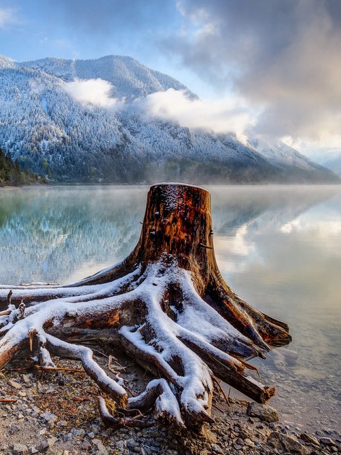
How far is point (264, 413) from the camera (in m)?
3.988
